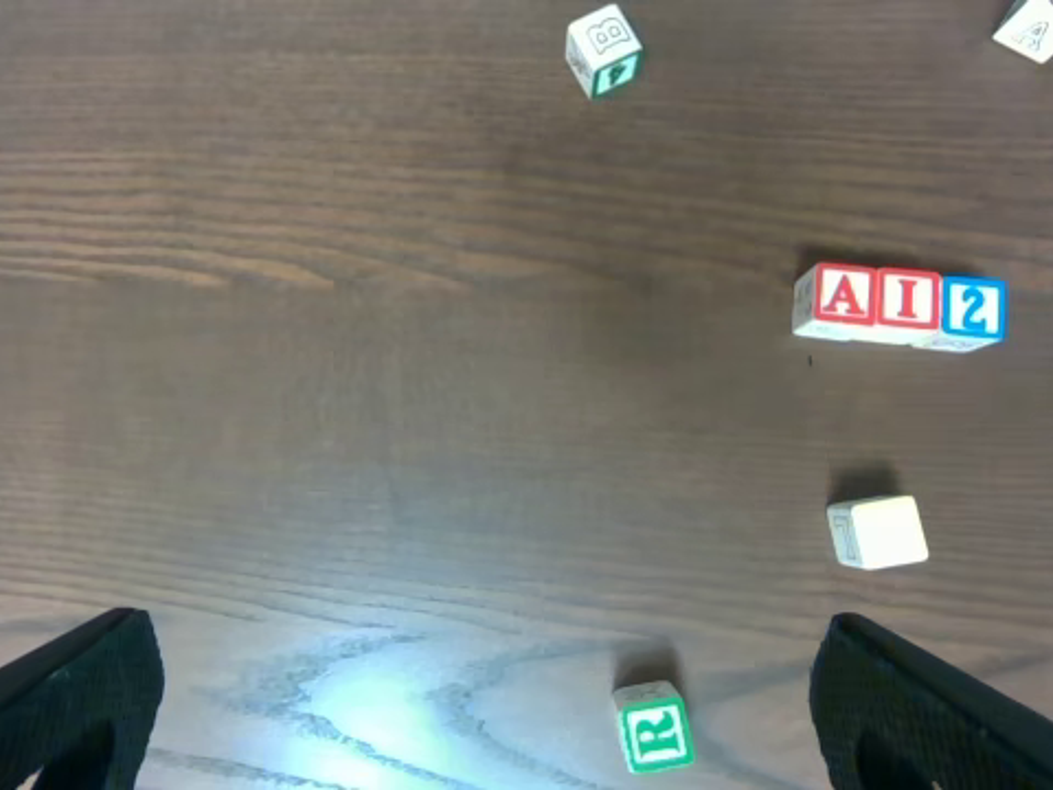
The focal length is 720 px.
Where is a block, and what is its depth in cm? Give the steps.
Pixel: (876, 525)
Edge pixels: (871, 498), (883, 567)
Size in pixels = √((883 - 871)² + (567 - 498)²) = 70 px
Physical size ≈ 3.2 cm
Distance = focal length · physical size / size in pixels = 720 · 3.2 / 70 = 32.9 cm
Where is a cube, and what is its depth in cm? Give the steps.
Pixel: (657, 736)
Edge pixels: (621, 733), (688, 720)
Size in pixels = √((688 - 621)² + (733 - 720)²) = 68 px
Physical size ≈ 3.0 cm
Distance = focal length · physical size / size in pixels = 720 · 3.0 / 68 = 31.8 cm
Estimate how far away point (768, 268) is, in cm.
38.0
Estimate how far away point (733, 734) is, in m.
0.347
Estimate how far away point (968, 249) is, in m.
0.375
